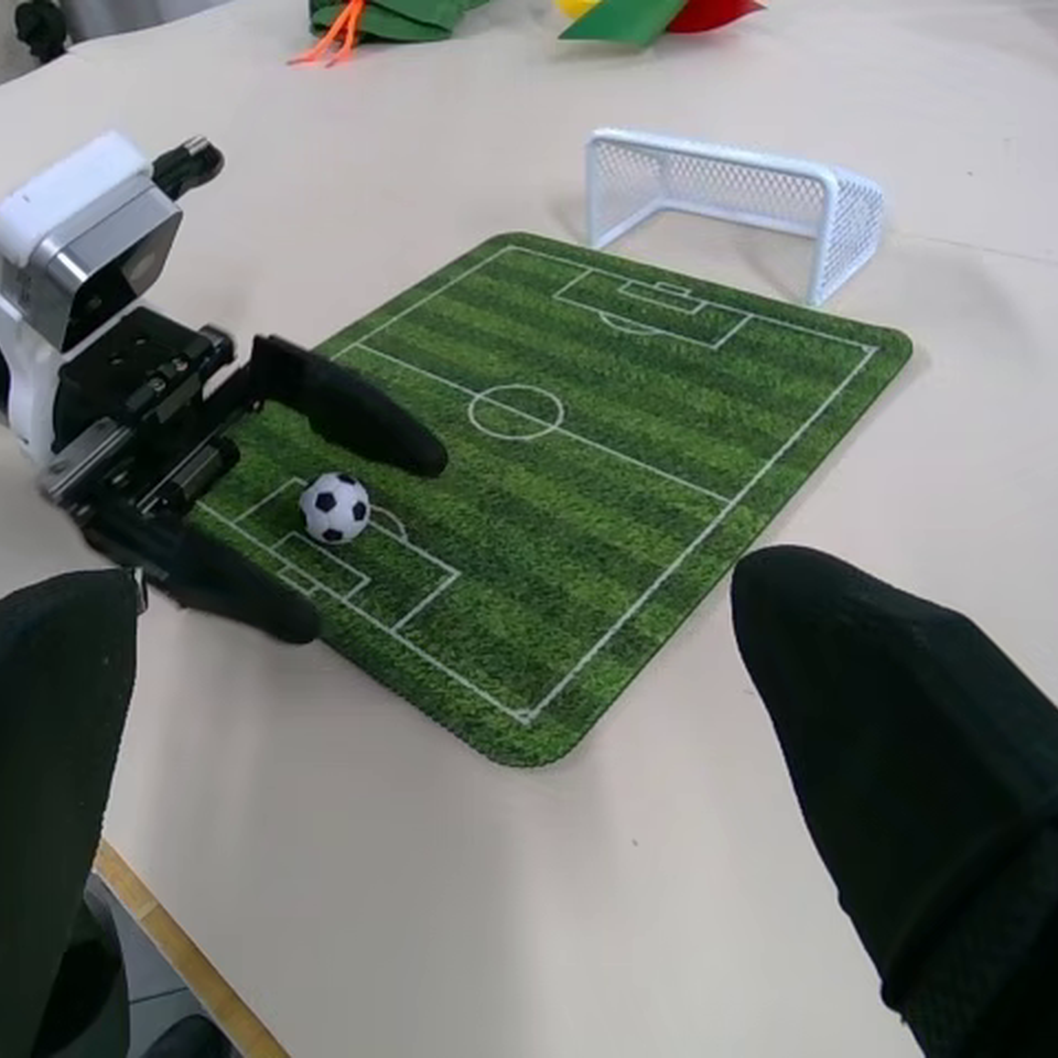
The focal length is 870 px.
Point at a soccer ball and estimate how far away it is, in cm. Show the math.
Pixel: (338, 501)
Opposite edges: (327, 473), (343, 540)
Apparent size = sqrt((343 - 327)^2 + (540 - 473)^2) = 69 px
Actual size ≈ 2.2 cm
Depth = focal length * actual size / apparent size = 870 * 2.2 / 69 = 27.7 cm
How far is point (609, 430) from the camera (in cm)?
31.1
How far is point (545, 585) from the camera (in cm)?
26.1
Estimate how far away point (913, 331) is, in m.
0.33
